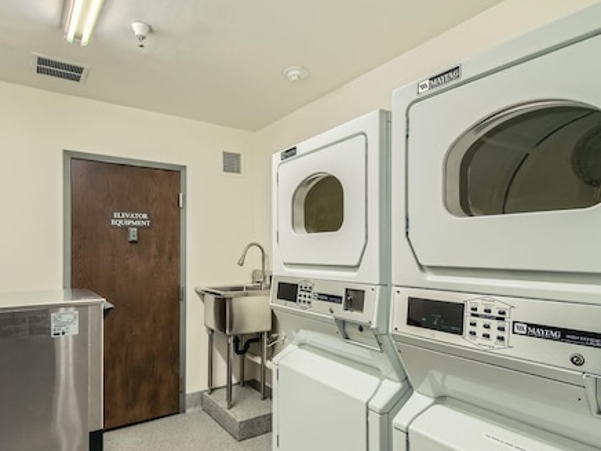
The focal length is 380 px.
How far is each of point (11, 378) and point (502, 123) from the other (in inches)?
76.9

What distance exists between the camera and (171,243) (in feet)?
10.5

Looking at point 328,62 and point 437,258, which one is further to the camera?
point 328,62

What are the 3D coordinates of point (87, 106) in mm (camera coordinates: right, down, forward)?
(-1647, -904, 2859)

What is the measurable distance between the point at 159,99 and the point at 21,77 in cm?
90

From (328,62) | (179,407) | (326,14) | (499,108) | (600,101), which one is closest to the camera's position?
(600,101)

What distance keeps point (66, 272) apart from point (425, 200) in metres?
2.64

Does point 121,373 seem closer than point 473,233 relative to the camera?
No

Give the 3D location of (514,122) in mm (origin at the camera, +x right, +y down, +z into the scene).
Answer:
(573, -275, 1105)

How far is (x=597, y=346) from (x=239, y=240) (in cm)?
301

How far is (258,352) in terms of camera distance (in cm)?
339

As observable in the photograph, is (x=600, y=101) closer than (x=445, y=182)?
Yes

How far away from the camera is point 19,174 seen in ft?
8.40

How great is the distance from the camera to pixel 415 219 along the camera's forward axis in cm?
119

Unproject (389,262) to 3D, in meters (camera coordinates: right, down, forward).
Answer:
(0.30, 0.14, 1.36)

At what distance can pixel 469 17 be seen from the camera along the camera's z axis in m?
2.05

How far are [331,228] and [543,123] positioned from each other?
2.83ft

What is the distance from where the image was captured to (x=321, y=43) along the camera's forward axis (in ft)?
7.34

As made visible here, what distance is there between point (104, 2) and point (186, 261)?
203 cm

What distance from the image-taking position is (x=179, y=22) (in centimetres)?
197

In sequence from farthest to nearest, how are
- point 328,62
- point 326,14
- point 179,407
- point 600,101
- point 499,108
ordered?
point 179,407 → point 328,62 → point 326,14 → point 499,108 → point 600,101

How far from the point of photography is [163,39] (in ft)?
6.94

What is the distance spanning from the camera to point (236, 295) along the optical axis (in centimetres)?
294
